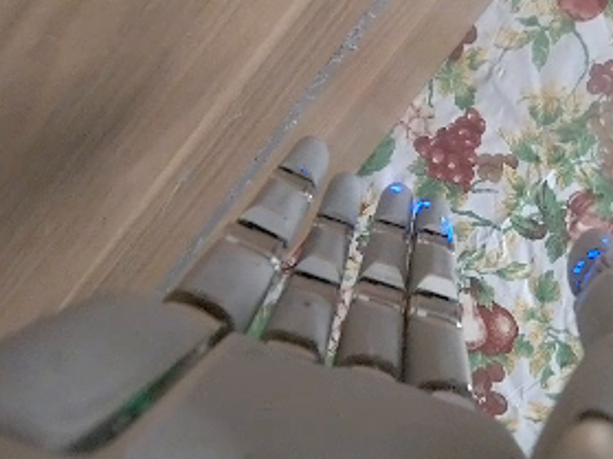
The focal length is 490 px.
What is the depth value of pixel (414, 14)?
Options: 27 centimeters | 19 centimeters | 39 centimeters | 13 centimeters

39 centimeters

What is the depth value of pixel (556, 161)?
Options: 15 centimeters | 53 centimeters | 28 centimeters

53 centimeters

What is the depth value of pixel (466, 288)?
Options: 57 centimeters | 35 centimeters

57 centimeters

What is the depth value of pixel (227, 97)?
Options: 28 centimeters | 42 centimeters

28 centimeters

What is the depth value of pixel (398, 45)?
Options: 41 centimeters | 190 centimeters | 88 centimeters | 19 centimeters

41 centimeters

What is the depth value of pixel (495, 49)?
Options: 33 centimeters | 55 centimeters | 20 centimeters

55 centimeters

Pixel (398, 45) and pixel (227, 97): distance?
Options: 20 centimeters | 2 centimeters | 5 centimeters | 10 centimeters

20 centimeters

